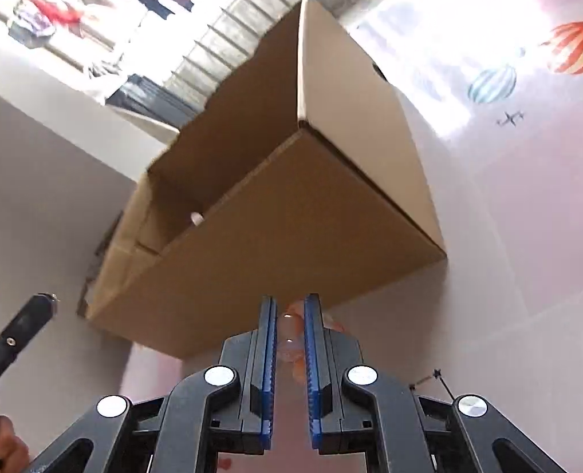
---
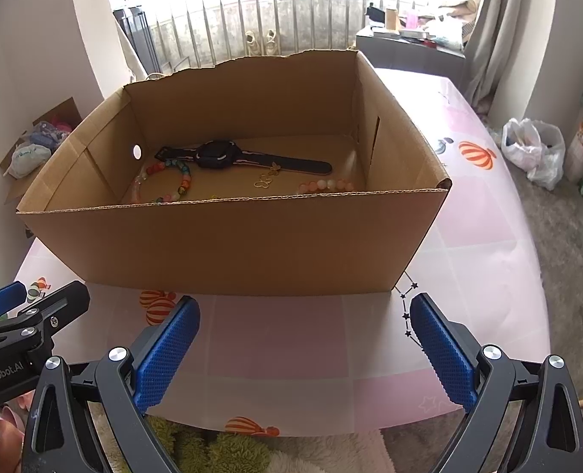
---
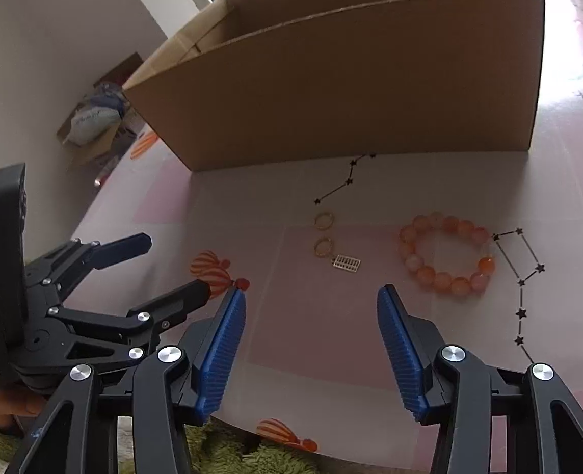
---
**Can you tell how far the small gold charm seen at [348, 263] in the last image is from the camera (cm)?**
18.9 centimetres

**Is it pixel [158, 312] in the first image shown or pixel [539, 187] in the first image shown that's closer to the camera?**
Pixel [539, 187] in the first image shown

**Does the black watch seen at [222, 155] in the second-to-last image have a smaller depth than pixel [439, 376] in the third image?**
No

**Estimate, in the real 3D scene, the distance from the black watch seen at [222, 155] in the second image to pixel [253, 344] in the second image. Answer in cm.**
21.0 centimetres

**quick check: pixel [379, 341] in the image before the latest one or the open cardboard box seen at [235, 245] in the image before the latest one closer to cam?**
The open cardboard box seen at [235, 245] in the image before the latest one

